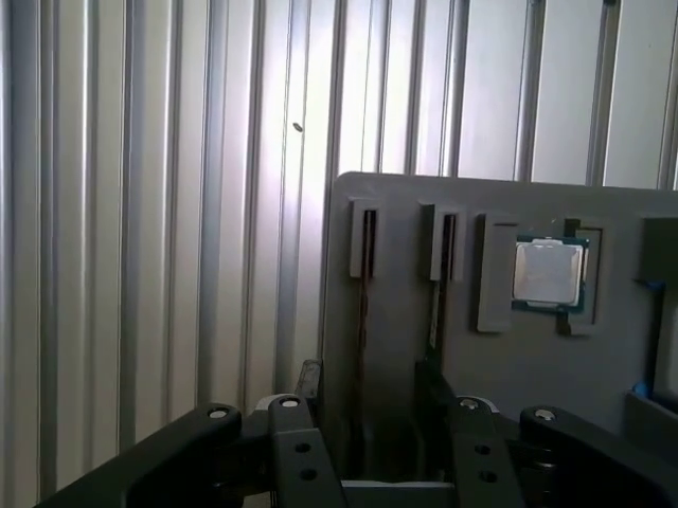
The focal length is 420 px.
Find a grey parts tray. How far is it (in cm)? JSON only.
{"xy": [514, 359], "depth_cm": 21.5}
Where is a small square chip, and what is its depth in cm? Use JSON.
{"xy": [549, 272], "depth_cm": 20.4}
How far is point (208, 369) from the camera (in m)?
0.217
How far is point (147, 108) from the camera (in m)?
0.205
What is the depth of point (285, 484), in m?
0.076
